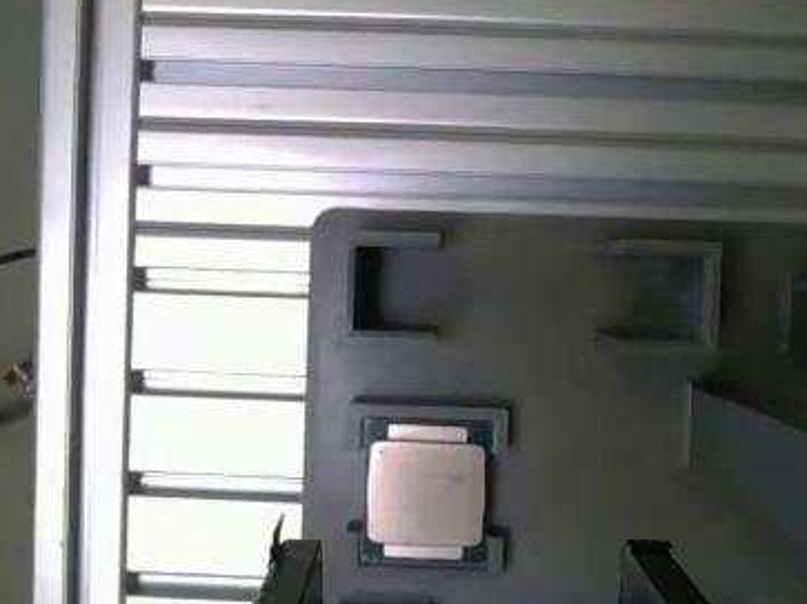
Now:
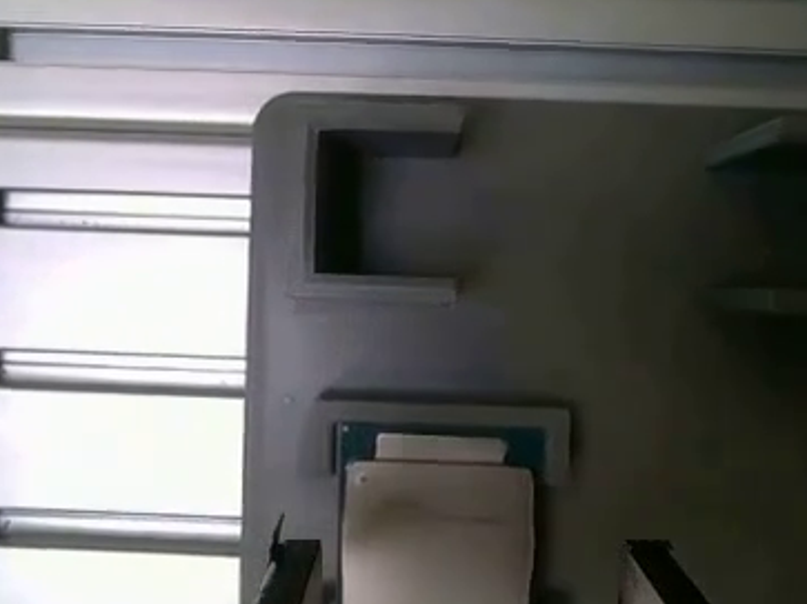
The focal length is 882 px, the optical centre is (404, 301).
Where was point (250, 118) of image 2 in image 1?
[309, 223]
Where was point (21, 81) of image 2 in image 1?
[160, 199]
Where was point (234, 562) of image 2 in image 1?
[298, 507]
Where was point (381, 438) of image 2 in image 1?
[391, 427]
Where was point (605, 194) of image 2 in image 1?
[533, 273]
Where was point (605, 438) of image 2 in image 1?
[533, 427]
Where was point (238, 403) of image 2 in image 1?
[301, 405]
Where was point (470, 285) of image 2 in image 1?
[447, 332]
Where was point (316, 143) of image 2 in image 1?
[353, 252]
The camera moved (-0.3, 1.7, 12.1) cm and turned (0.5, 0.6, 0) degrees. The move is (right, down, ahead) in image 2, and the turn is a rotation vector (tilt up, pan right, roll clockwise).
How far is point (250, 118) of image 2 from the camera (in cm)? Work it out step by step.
In image 1: (309, 223)
Lens distortion: small
Corrected for the turn = (309, 223) rotated by (-0.5, -0.6, 0) degrees = (300, 231)
Parallax in y = 231 - 118 = 113 px
Pixels from centre = 231 - 301 = -70 px
Depth = (focal length × move down - pixels from centre × move ahead) / parallax = (882 × 1.7 - (-70) × 12.1) / 113 = (1499.4 - (-847)) / 113 = 2346.4 / 113 = 20.8 cm
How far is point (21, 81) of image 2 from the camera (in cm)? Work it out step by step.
In image 1: (160, 199)
Lens distortion: small
Corrected for the turn = (160, 199) rotated by (-0.5, -0.6, 0) degrees = (150, 207)
Parallax in x = 150 - 21 = 129 px
Pixels from centre = 150 - 404 = -254 px
Depth = (focal length × move right - pixels from centre × move ahead) / parallax = (882 × (-0.3) - (-254) × 12.1) / 129 = (-264.6 - (-3073.4)) / 129 = 2808.8 / 129 = 21.8 cm
